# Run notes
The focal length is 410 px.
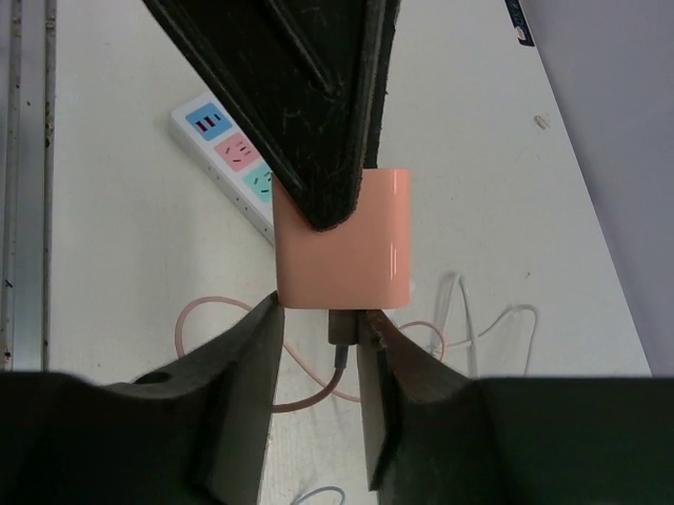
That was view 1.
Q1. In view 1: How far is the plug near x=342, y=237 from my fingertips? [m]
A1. 0.038

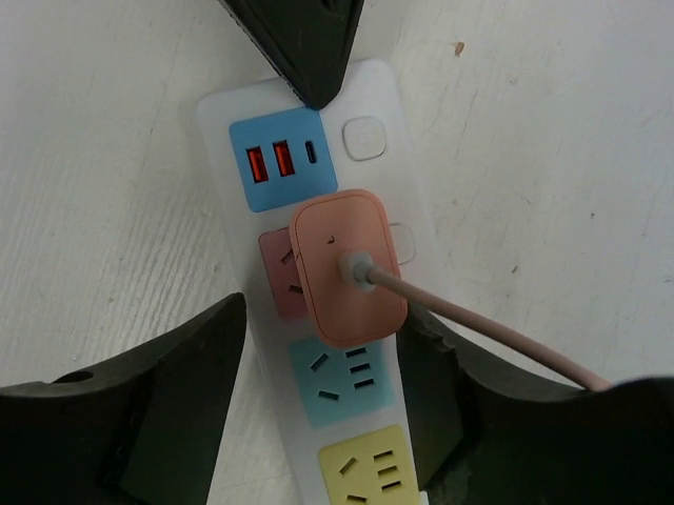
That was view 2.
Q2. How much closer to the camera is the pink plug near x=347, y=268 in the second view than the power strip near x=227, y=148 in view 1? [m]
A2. 0.303

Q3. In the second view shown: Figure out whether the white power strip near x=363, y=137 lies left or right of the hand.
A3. right

